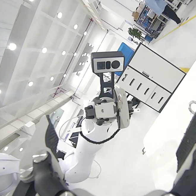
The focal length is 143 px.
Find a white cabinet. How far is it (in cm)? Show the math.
Pixel: (150, 81)
Opposite edges: (138, 98), (163, 57)
Span in pixels = √((163 − 138)² + (98 − 57)²) = 48 px
Actual span ≈ 84.0 cm
Distance from the camera = focal length × actual span ÷ span in pixels = 143 × 84.0 ÷ 48 = 250.2 cm
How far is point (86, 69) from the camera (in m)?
6.152
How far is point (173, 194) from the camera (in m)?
0.062
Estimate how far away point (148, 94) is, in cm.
264.2
